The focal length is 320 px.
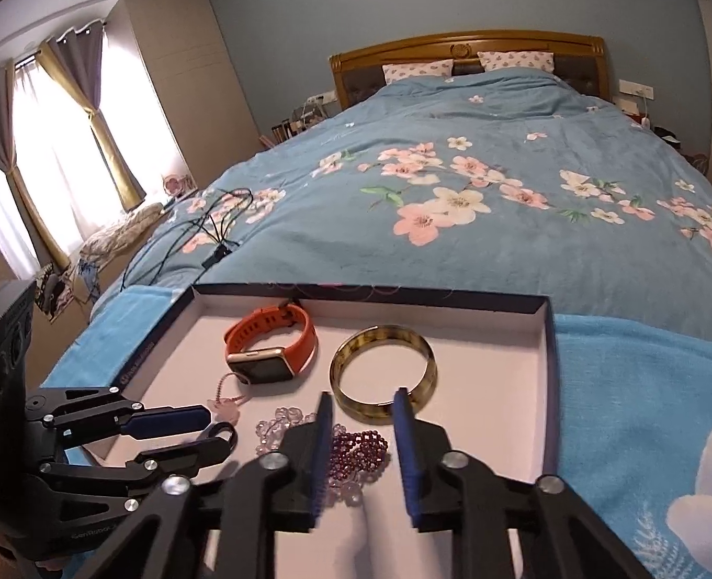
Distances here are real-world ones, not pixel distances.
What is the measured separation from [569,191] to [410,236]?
37.1cm

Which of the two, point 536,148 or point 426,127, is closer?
point 536,148

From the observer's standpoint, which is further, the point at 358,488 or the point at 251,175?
the point at 251,175

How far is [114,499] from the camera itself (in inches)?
3.34

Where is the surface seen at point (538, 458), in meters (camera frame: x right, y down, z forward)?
(0.083, 0.074, 0.113)

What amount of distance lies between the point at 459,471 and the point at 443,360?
0.12 meters

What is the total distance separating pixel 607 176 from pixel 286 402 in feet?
2.50

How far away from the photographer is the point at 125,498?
89 millimetres

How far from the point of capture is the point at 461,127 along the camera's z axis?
0.79 m

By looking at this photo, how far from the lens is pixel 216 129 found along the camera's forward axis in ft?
7.30

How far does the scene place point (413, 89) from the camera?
1.51 m

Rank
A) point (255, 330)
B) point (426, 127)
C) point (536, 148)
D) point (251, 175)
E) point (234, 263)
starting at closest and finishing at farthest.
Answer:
1. point (255, 330)
2. point (234, 263)
3. point (536, 148)
4. point (426, 127)
5. point (251, 175)

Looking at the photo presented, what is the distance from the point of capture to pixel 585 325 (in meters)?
0.16

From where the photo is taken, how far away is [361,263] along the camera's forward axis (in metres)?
0.41

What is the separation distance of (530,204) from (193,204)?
39.85 inches

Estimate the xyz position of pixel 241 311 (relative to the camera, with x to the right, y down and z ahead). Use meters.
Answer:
(-0.099, 0.018, 0.267)

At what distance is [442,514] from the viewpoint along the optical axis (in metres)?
0.06
